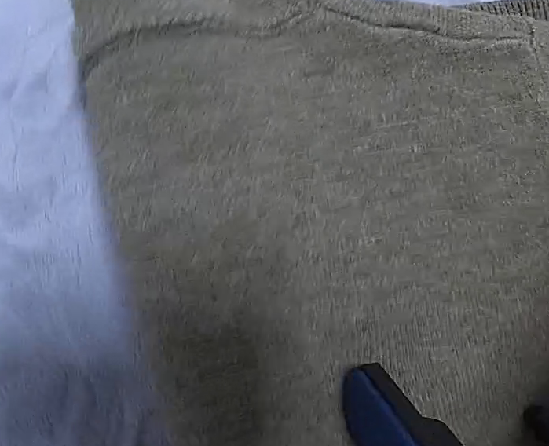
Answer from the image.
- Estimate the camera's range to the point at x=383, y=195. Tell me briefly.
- Roughly 0.14 m.
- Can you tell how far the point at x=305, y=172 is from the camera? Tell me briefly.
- Maybe 0.13 m.
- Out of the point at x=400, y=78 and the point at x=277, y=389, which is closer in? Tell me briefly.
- The point at x=277, y=389.
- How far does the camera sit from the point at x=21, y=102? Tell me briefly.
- Around 0.14 m.
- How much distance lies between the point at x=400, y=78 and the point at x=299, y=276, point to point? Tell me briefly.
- Approximately 0.07 m.
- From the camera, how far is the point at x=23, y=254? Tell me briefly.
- Around 0.14 m.
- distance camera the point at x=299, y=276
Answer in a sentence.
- It's about 0.12 m away.
